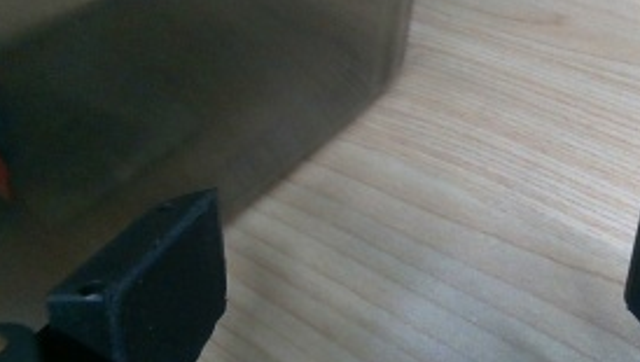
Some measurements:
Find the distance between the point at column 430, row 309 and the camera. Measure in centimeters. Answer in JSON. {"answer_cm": 12.1}
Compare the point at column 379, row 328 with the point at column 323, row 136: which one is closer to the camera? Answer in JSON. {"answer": "point at column 379, row 328"}
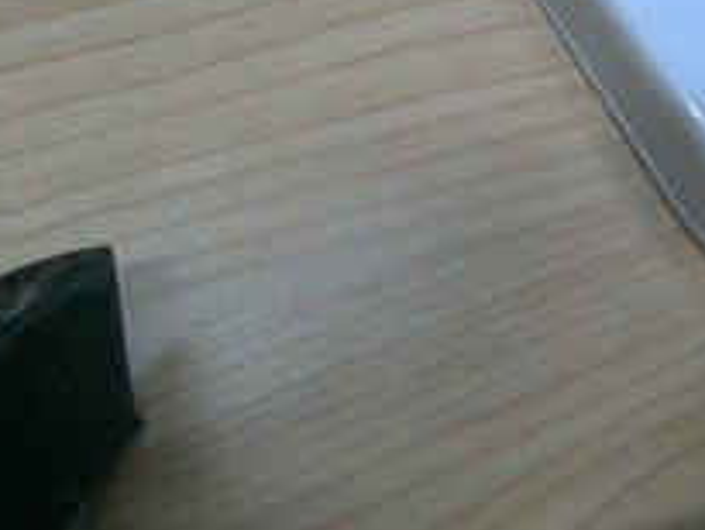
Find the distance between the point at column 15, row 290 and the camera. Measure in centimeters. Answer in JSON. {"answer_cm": 7.8}
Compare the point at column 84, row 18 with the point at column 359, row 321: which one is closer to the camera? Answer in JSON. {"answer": "point at column 359, row 321"}
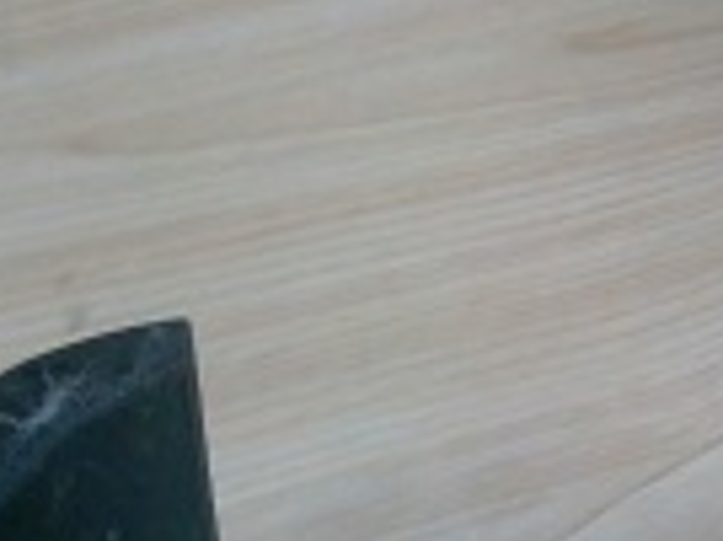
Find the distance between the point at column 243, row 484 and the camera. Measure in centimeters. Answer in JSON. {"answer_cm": 16.7}
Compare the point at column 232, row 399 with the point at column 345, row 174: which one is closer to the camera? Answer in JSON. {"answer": "point at column 232, row 399"}
